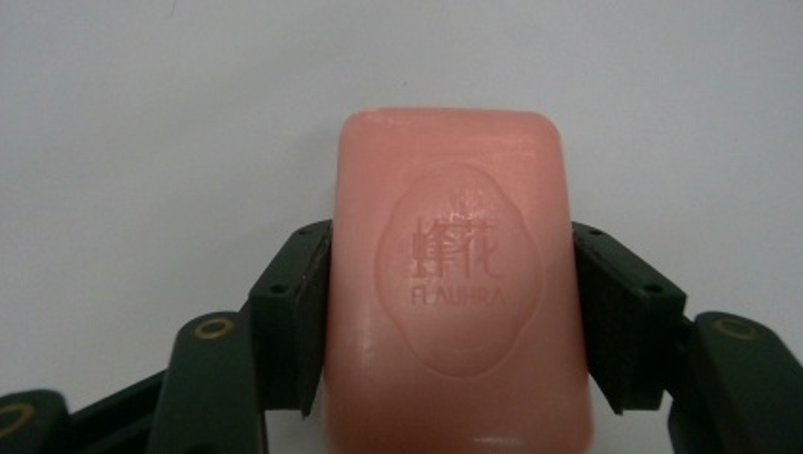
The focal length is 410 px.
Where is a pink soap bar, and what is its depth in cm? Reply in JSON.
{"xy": [455, 377], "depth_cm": 6.9}
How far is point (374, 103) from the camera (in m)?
0.126
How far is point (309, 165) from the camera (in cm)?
11.9
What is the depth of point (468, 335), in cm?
7.0
